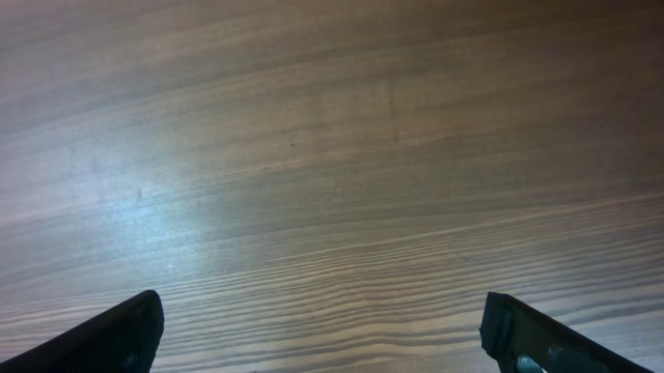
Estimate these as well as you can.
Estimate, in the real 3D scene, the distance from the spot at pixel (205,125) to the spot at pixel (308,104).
15.3 cm
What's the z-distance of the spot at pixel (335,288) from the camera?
43.9 cm
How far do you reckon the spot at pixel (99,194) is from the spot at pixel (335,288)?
36.9 cm
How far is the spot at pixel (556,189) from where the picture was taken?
43.2 cm
